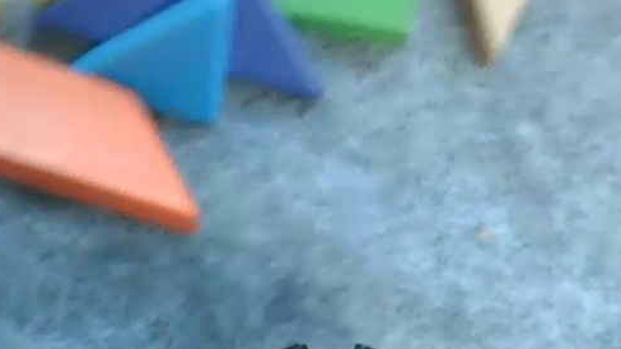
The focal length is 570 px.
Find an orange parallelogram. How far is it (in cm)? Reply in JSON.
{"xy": [59, 129], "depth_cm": 11.5}
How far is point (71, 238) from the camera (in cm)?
12.4
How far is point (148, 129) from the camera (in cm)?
12.1
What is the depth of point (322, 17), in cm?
13.4
